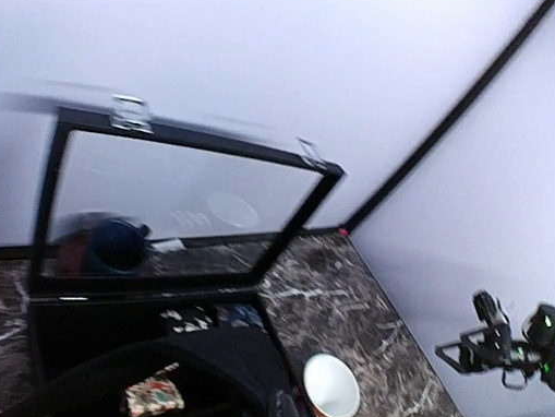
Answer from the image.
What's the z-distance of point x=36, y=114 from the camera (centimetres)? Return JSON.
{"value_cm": 34.6}
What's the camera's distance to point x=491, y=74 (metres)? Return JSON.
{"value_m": 0.798}
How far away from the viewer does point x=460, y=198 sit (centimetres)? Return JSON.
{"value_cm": 88.5}
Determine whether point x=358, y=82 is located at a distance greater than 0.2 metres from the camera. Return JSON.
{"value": true}
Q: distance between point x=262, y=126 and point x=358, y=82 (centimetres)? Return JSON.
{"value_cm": 18.4}
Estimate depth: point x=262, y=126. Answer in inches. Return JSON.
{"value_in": 22.2}
